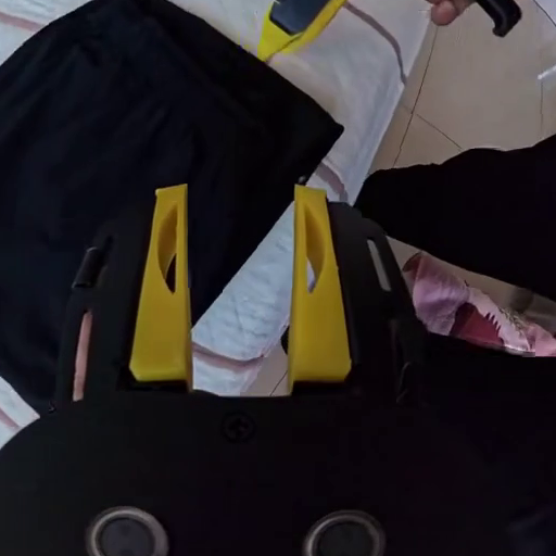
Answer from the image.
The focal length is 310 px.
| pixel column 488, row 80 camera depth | 1051 mm |
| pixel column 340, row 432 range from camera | 58 mm |
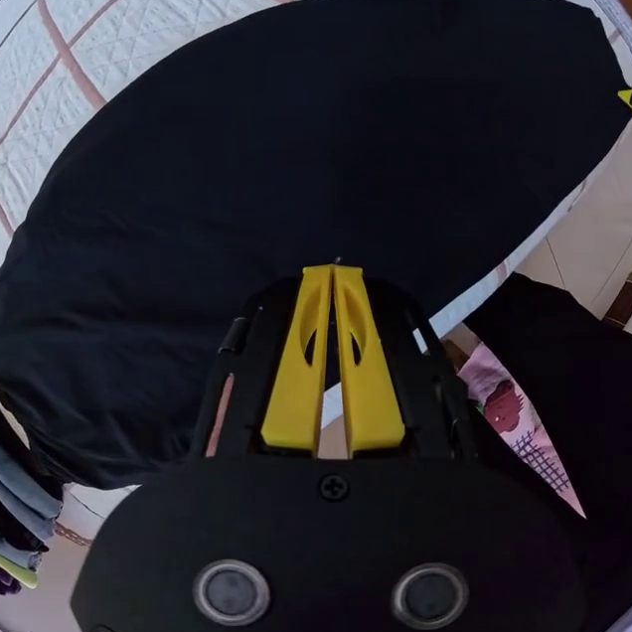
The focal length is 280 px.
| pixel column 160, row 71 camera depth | 148 mm |
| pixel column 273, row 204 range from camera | 200 mm |
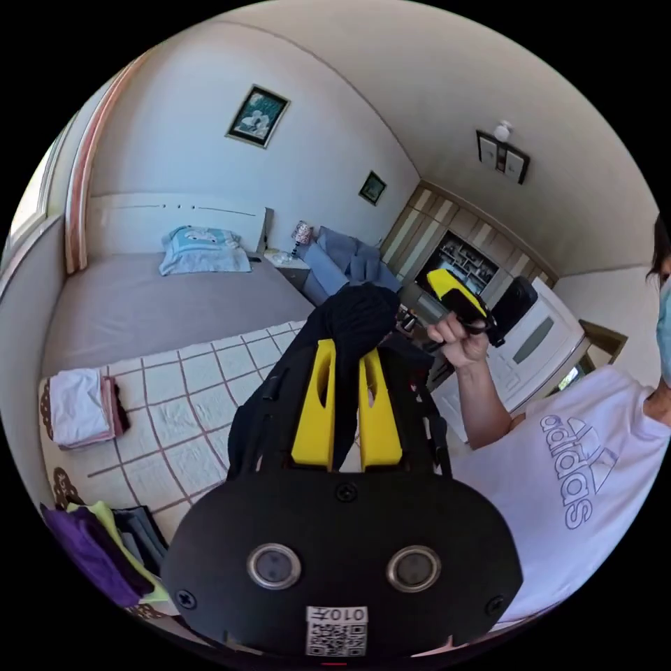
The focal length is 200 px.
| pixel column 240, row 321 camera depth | 1225 mm |
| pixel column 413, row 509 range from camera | 41 mm |
